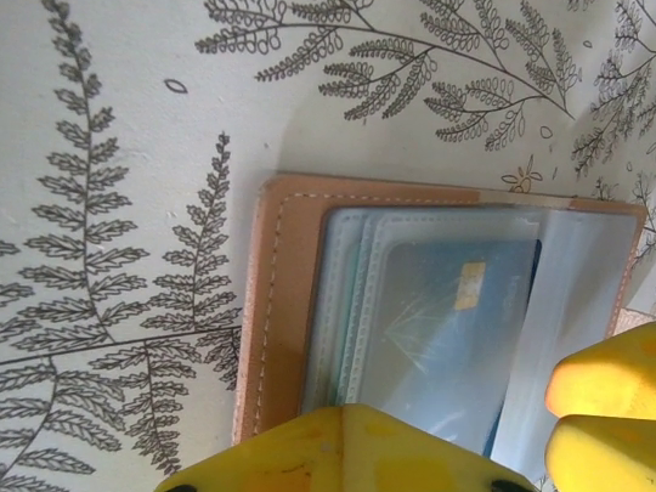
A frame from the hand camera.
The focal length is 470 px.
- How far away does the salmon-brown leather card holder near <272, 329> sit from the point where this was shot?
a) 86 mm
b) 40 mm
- a)
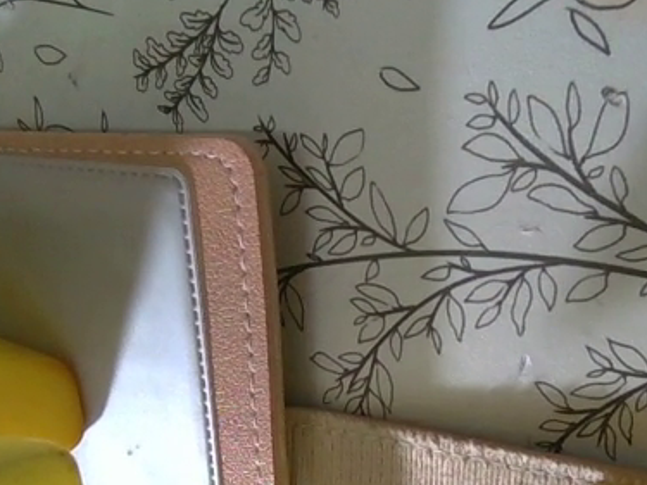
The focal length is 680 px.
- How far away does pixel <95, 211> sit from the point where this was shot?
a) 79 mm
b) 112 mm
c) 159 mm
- b)
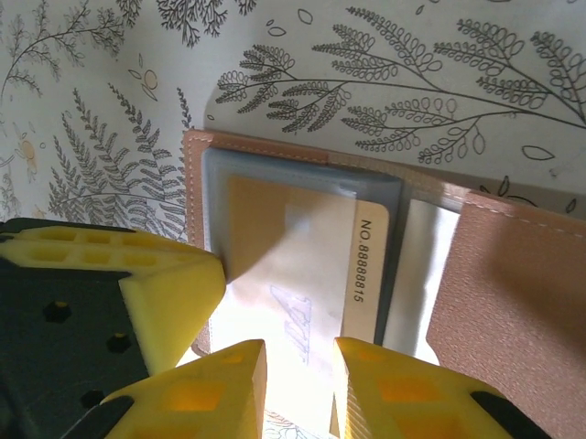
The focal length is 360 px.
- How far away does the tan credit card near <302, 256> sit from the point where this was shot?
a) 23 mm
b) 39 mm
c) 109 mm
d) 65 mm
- c)
